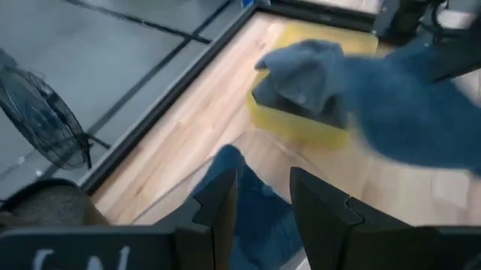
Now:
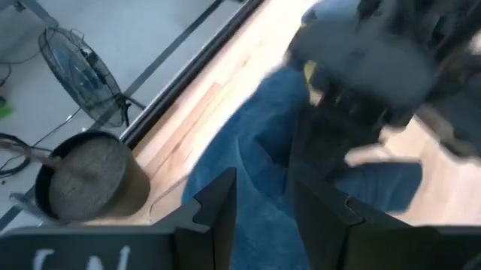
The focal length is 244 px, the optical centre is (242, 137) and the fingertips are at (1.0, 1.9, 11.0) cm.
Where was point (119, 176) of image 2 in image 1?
[77, 224]
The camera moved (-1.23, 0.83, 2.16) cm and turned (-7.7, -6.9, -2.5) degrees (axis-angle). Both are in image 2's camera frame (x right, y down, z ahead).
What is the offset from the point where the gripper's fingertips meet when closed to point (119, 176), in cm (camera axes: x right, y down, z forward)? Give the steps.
Match in image 1: (77, 224)
Lens distortion: small
Corrected for the turn = (77, 224) rotated by (7.7, 6.9, 2.5) degrees = (119, 178)
Disparity in y = 178 - 176 = 2 px, too small to triangulate
Estimated depth ≈ 30.0 cm
Right of the camera ≈ -15.3 cm
Down from the camera ≈ 4.8 cm
Offset = (right, down, depth) - fingertips = (-15.3, 4.8, 30.0) - (1.0, 1.9, 11.0) = (-16.3, 2.9, 19.0) cm
Would the fingertips close on that exact spot? no
